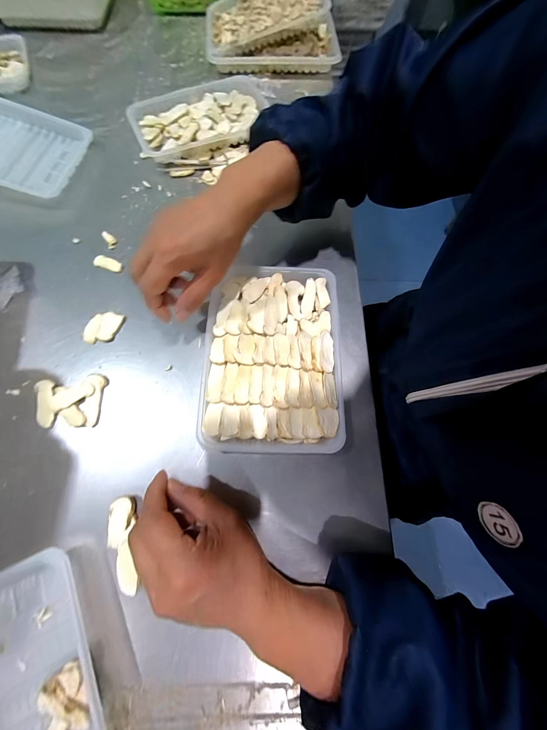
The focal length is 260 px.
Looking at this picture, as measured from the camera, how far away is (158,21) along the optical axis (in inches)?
23.58

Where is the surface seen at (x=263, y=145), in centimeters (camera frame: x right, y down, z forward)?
(-1.0, -22.3, 26.5)

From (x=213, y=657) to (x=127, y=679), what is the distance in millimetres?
75

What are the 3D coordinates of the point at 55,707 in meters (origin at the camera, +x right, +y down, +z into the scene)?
(-0.177, 0.277, 0.211)

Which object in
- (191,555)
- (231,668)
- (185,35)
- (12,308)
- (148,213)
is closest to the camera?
(191,555)

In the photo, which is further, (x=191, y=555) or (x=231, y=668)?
(x=231, y=668)

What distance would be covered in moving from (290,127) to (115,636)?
0.504m

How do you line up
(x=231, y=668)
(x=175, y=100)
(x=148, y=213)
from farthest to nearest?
1. (x=175, y=100)
2. (x=148, y=213)
3. (x=231, y=668)

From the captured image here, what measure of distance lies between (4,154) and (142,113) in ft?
0.756

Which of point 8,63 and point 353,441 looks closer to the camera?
point 353,441

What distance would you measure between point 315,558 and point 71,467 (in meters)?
0.279

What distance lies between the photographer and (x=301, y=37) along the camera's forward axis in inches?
19.71

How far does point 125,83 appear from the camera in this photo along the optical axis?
1.685 ft

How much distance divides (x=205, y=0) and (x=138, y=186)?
1.884ft

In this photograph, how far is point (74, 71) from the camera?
1.771 ft

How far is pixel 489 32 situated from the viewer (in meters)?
0.191

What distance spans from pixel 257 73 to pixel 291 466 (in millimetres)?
737

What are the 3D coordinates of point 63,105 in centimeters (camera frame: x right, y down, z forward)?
(-41.1, -50.7, 50.9)

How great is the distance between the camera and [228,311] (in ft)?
1.057

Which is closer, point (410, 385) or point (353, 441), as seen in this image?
point (410, 385)

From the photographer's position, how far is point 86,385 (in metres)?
0.311

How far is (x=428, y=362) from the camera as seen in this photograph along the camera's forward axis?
9.46 inches

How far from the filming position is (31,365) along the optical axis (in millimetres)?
322
